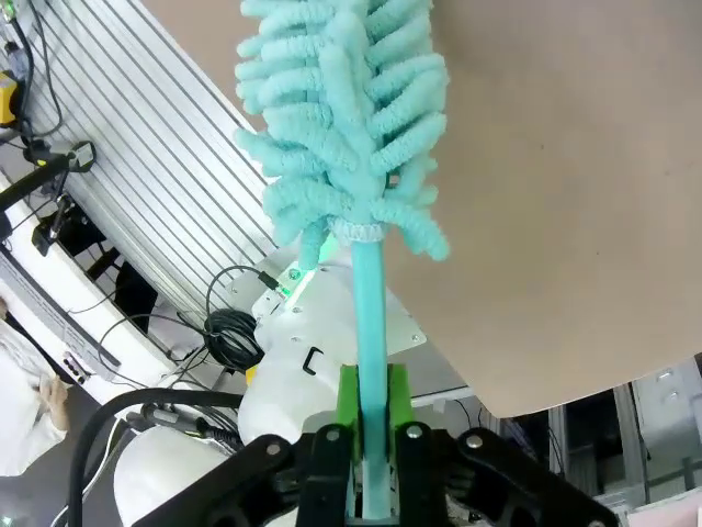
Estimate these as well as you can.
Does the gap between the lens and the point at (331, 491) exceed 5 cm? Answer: Yes
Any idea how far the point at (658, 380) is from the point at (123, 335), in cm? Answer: 158.2 cm
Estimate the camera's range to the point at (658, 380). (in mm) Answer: 1048 mm
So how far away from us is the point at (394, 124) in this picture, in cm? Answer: 9.6 cm
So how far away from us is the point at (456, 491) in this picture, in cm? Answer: 9.5 cm
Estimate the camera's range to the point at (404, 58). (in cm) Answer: 9.7 cm
